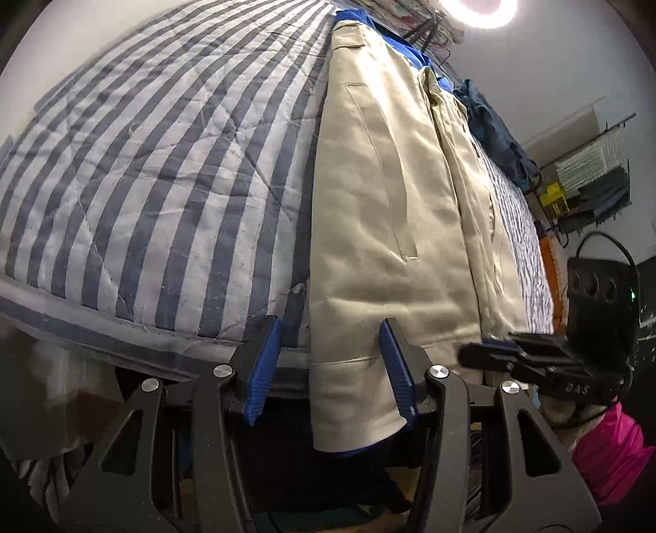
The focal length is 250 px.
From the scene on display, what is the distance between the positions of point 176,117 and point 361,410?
0.665 ft

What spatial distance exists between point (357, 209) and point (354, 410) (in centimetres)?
10.9

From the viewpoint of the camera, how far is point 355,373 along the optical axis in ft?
0.374

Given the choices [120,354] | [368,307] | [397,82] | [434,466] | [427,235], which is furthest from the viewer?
[397,82]

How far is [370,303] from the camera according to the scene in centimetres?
13.1

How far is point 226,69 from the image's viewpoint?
0.509ft

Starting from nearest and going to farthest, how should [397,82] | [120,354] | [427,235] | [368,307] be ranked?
[120,354]
[368,307]
[427,235]
[397,82]

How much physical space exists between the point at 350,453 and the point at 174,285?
11.8 cm

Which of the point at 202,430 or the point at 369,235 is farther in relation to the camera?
the point at 369,235

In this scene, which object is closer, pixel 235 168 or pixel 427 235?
pixel 235 168

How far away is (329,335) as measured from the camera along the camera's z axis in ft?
0.386

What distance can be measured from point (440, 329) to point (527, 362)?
0.285 feet

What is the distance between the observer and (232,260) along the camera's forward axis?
0.398 feet

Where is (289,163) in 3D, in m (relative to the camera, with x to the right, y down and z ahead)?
(-0.026, -0.066, 0.160)

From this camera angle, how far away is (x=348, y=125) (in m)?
0.163

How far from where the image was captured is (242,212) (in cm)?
13.2

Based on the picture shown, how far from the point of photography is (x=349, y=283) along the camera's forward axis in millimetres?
129

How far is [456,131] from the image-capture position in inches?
12.30

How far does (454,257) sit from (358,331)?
109 millimetres

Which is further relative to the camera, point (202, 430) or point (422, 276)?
point (422, 276)

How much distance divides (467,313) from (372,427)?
11.1cm

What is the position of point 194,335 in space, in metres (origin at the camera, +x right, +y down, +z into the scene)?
(-0.061, 0.034, 0.101)

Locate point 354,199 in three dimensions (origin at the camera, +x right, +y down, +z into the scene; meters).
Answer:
(0.015, -0.037, 0.146)
